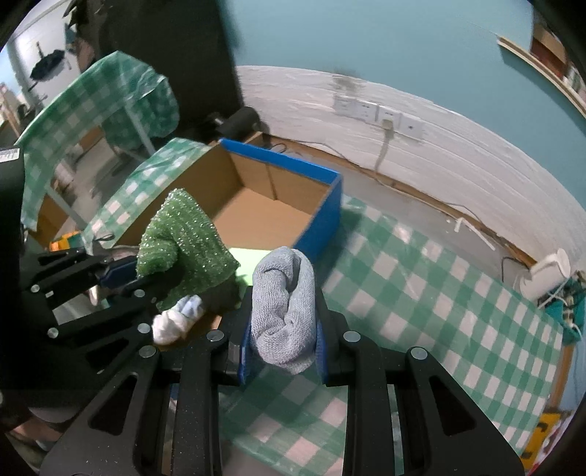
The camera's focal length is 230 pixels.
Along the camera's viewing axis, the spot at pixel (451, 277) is 27.6 centimeters out.
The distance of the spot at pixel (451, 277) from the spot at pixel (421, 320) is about 8.6 centimeters.
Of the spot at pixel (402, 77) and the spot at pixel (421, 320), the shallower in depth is the spot at pixel (421, 320).
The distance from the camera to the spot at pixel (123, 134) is 54.3 centimeters.
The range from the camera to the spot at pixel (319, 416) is 21.1 centimeters.
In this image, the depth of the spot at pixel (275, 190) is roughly 37.5 centimeters.
